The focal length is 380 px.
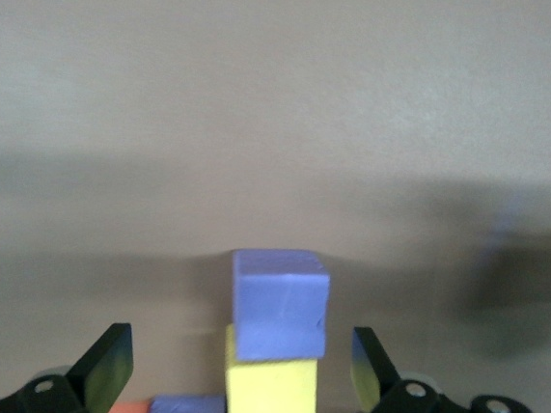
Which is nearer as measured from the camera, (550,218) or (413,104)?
(413,104)

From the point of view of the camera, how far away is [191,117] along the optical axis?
268 mm

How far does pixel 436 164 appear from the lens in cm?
29.4

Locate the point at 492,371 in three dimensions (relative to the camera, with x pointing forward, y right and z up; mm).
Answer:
(333, 192, -146)

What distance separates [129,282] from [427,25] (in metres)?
0.29

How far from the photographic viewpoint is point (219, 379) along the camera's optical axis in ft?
1.01

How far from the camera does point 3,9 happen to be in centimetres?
24.3

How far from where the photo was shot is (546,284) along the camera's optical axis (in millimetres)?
323

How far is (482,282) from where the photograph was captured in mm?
316

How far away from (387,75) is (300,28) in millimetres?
73

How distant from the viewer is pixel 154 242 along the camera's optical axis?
28.1 cm

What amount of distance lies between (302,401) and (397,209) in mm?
157

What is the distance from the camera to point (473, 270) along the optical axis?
0.31 metres

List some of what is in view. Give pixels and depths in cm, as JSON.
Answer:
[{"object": "purple block", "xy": [280, 303], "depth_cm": 23.9}, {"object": "yellow block", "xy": [273, 394], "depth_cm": 25.0}]

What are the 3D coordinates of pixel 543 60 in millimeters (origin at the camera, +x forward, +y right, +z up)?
(288, 205, 112)

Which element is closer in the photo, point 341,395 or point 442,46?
point 442,46

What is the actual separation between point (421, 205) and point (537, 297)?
138mm

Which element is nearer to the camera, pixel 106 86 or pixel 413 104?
pixel 106 86
